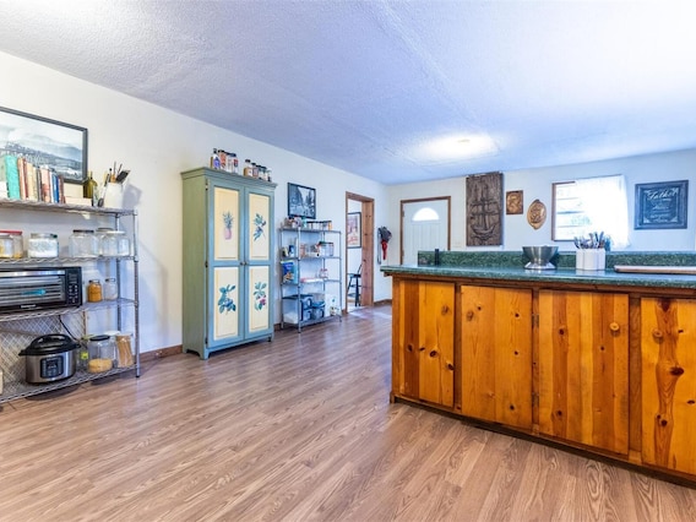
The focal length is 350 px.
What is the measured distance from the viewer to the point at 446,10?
203 cm

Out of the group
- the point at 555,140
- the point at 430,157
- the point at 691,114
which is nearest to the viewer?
the point at 691,114

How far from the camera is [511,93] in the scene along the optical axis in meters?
3.08

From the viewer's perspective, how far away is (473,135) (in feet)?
13.8

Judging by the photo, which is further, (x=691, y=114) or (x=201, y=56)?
(x=691, y=114)

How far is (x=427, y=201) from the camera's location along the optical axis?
6892 millimetres

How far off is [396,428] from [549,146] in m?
4.30

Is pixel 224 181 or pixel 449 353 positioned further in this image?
pixel 224 181

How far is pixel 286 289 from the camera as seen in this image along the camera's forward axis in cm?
492

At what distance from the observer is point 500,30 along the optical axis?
2.20 metres

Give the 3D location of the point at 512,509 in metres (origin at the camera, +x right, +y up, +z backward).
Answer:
(0.69, -1.03, -1.44)

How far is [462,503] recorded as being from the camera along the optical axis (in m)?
1.48

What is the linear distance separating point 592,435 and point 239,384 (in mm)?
2380

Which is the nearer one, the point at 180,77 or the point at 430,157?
the point at 180,77

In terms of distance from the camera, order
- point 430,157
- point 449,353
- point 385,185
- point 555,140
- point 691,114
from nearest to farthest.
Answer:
point 449,353, point 691,114, point 555,140, point 430,157, point 385,185

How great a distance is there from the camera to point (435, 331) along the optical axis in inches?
89.7

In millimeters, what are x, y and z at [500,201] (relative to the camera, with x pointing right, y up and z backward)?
(2687, 1047, -6080)

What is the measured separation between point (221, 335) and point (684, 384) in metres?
3.51

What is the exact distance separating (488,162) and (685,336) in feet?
14.5

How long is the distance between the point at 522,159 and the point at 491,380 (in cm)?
435

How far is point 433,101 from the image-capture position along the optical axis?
3249 mm

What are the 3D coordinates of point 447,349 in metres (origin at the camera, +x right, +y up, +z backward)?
(0.64, -0.57, -2.23)

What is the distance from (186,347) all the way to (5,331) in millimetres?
1428
